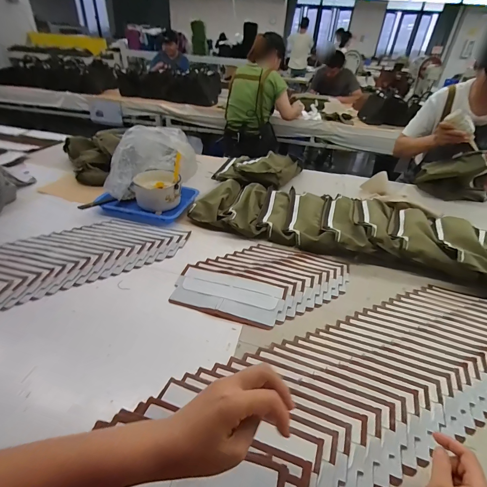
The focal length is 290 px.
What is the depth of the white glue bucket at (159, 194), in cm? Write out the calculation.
Endpoints: (132, 187), (181, 187)
Physical size ≈ 15.3 cm
Apparent size = 181 - 132 = 49 px
Depth = focal length · physical size / apparent size = 290 · 15.3 / 49 = 90.6 cm
